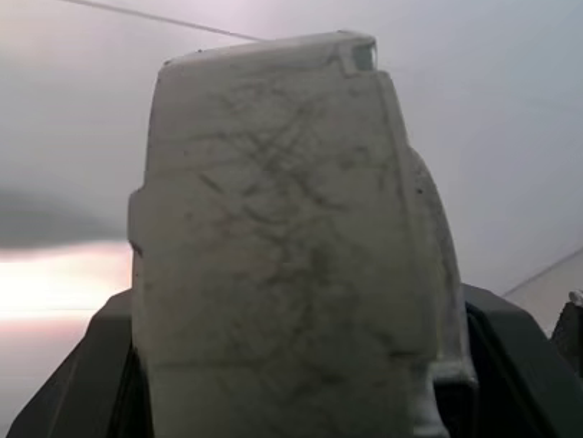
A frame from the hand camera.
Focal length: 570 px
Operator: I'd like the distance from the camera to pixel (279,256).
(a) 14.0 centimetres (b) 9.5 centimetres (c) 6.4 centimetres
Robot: (c) 6.4 centimetres
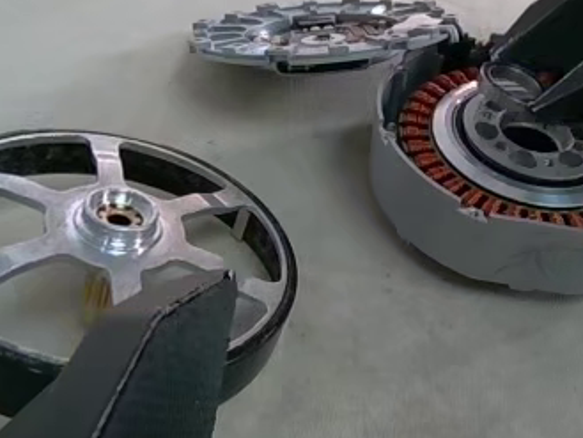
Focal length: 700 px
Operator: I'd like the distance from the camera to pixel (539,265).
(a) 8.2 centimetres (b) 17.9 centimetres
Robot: (b) 17.9 centimetres
